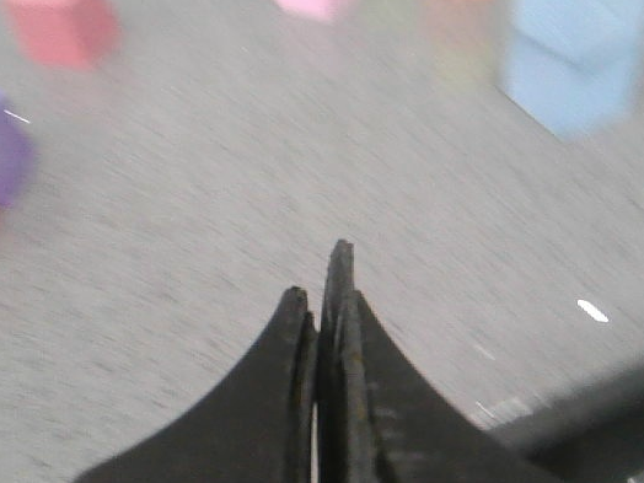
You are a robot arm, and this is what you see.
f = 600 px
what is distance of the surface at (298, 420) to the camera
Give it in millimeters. About 76 mm.
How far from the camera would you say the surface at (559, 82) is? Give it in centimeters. The depth is 39.1 cm.
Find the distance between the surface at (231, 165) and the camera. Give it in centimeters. That's 42.8 cm.
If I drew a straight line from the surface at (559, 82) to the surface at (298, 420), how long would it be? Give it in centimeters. They're about 37.5 cm apart.
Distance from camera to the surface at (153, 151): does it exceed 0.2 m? Yes
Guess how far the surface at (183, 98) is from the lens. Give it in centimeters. 49.0 cm, roughly.
